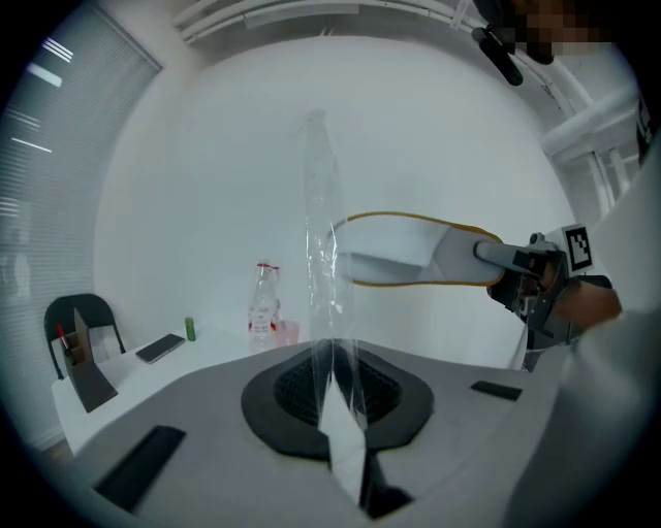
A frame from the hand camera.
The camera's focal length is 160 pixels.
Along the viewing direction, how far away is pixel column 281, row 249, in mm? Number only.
487
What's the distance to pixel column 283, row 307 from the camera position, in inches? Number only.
19.5
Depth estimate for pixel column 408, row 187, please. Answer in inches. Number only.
17.8
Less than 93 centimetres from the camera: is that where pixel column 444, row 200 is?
Yes.
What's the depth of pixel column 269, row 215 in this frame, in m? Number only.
0.487
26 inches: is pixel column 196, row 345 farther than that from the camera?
No.
